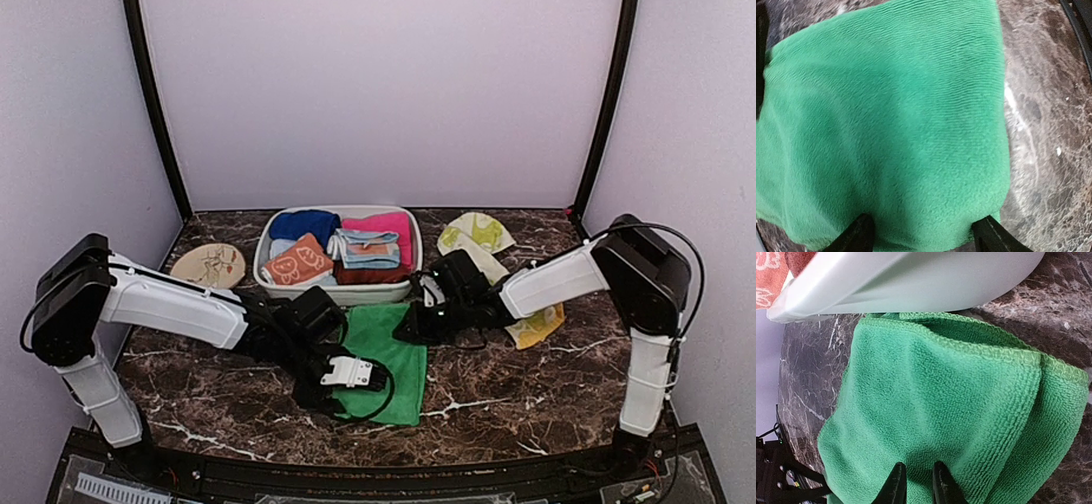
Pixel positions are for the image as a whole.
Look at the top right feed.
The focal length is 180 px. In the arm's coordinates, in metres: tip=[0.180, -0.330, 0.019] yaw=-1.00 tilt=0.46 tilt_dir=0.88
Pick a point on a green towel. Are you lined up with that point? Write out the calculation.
Green towel: at (888, 121)
Where the gripper would land: (923, 221)
Gap right in the picture ≈ -0.016 m
Gap up in the picture ≈ 0.057 m
Picture right, in the arm's axes = (cos(yaw), sin(yaw)) = (cos(-1.00), sin(-1.00)) = (0.540, -0.841)
Picture up, in the arm's axes = (-sin(yaw), cos(yaw)) = (0.841, 0.540)
Move = gap right × picture right + gap up × picture up = -0.016 × (0.540, -0.841) + 0.057 × (0.841, 0.540) = (0.039, 0.044) m
Target = tip + move = (0.180, -0.330) + (0.039, 0.044) = (0.219, -0.286) m
Length of the move = √(0.039² + 0.044²) = 0.059 m
Lined up (within 0.02 m)? 0.059 ≥ 0.02, so no
